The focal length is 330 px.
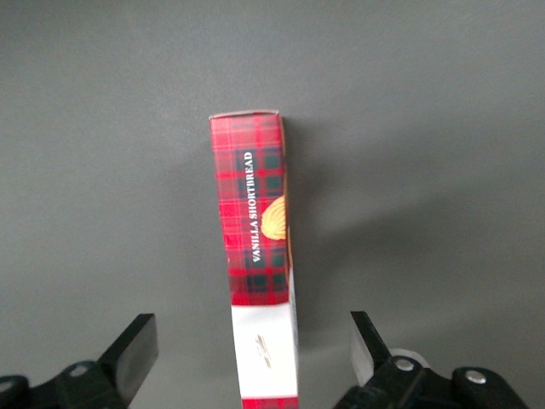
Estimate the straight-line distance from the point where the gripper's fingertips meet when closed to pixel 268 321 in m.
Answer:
0.058

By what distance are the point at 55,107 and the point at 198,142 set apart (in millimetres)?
130

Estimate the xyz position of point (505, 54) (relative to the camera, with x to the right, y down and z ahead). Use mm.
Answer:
(184, -123, 263)

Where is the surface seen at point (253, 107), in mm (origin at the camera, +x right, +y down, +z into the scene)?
(-18, -86, 281)

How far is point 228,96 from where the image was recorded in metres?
0.280

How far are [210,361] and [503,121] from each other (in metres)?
0.354

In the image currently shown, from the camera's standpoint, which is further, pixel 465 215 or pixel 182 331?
pixel 182 331

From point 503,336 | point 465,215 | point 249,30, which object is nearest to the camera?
point 249,30

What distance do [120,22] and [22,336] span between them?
0.328m

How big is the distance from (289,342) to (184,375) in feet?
0.615

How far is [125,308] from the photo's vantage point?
1.091 feet

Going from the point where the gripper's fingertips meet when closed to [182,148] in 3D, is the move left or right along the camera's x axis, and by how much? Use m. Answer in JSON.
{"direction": "left", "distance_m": 0.070}

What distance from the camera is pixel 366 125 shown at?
28.0 centimetres

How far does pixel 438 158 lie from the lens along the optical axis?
0.284 m

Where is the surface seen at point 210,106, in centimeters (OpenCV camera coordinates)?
(-5.5, -8.8, 28.3)

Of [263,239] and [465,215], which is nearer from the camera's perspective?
[263,239]

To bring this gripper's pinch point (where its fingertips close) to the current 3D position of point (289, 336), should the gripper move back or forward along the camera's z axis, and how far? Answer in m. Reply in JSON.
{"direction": "forward", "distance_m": 0.056}

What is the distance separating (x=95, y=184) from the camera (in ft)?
0.996

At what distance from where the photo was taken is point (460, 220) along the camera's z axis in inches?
11.64

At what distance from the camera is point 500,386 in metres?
0.091

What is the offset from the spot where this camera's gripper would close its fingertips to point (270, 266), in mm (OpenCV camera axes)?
(9, -17, 43)

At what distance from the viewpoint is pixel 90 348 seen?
0.346 metres

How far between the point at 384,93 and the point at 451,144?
0.073 m

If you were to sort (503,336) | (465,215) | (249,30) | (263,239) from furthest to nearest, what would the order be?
(503,336)
(465,215)
(249,30)
(263,239)

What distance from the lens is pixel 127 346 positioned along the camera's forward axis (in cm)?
11.9

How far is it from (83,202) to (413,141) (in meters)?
0.304

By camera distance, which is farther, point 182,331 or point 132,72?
point 182,331
